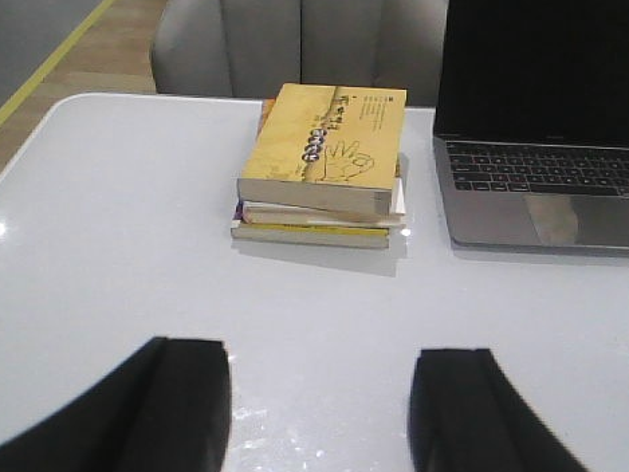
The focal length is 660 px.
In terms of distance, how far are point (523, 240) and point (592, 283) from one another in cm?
7.3

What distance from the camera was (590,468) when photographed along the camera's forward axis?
0.45m

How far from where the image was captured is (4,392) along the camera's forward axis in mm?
490

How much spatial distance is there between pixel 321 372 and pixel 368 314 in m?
0.08

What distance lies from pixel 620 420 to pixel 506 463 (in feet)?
1.51

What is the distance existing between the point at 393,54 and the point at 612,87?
1.275ft

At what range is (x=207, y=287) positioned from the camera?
585 millimetres

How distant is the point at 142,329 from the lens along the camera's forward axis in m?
0.54

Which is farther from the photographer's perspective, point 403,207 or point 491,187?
point 491,187

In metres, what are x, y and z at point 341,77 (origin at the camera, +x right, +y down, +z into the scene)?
(0.045, -0.268, 1.108)

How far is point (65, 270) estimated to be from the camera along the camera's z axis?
0.60 meters

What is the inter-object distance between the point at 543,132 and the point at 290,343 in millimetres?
442

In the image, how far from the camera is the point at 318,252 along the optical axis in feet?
2.06

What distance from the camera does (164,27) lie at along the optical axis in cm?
99.9

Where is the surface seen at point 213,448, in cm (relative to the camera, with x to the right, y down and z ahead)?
(-1.5, 3.1, 9.7)

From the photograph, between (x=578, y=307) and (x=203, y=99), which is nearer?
(x=578, y=307)

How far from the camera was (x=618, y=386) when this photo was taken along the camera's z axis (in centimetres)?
50.7

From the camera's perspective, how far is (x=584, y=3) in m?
0.72

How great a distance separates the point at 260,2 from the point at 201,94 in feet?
0.58

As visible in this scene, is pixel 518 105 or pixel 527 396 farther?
pixel 518 105

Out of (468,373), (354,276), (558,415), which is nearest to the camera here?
(468,373)

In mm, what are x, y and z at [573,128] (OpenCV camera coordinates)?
(309, -129, 782)

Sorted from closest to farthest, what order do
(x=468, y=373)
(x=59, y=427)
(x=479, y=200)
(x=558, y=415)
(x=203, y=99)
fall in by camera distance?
(x=59, y=427), (x=468, y=373), (x=558, y=415), (x=479, y=200), (x=203, y=99)
